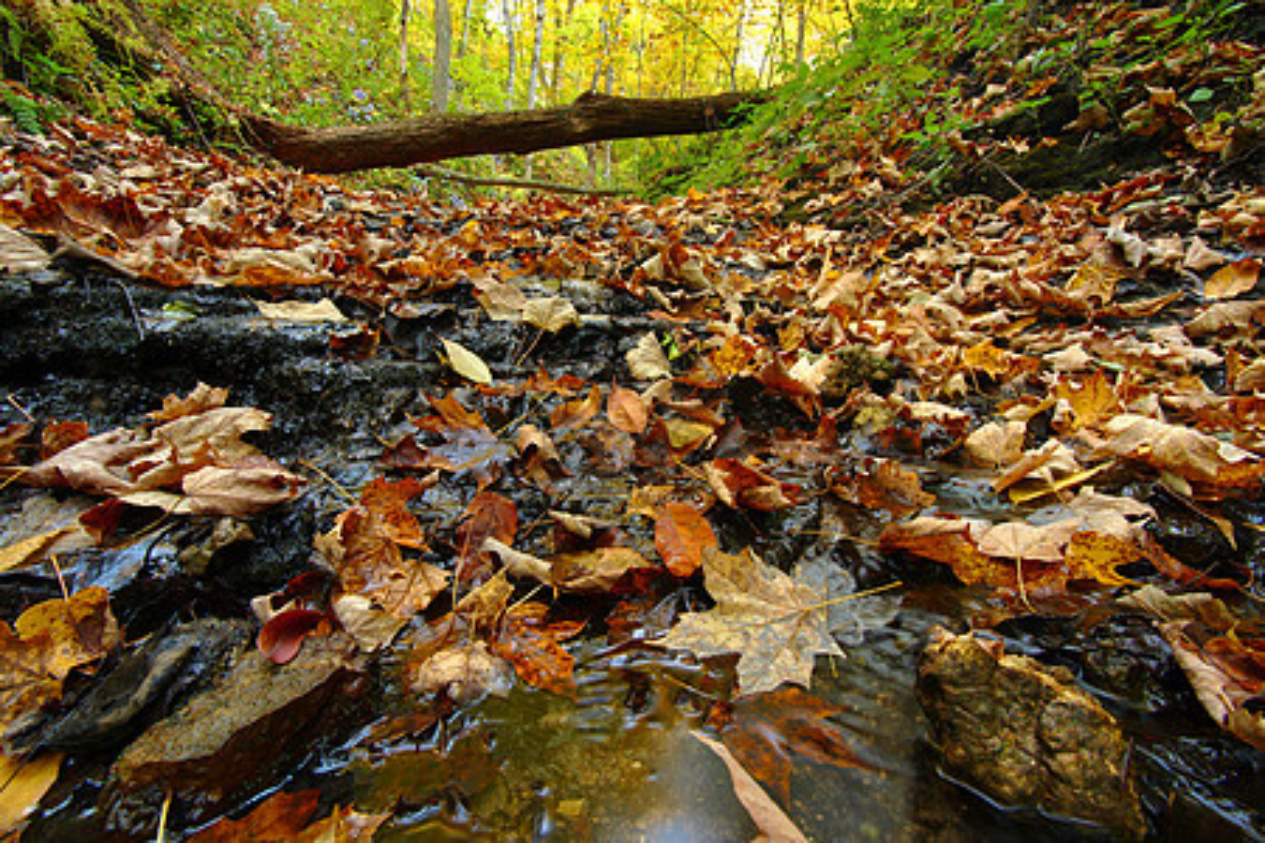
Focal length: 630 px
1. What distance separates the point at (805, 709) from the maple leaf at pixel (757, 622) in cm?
6.4
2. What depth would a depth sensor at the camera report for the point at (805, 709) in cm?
42.5
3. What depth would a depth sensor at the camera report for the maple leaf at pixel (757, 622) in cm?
45.8
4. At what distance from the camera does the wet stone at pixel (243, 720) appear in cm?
40.0
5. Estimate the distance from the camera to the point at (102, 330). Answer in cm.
61.3
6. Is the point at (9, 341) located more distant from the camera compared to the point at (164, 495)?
Yes.
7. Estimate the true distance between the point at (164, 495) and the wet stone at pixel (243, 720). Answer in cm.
20.5
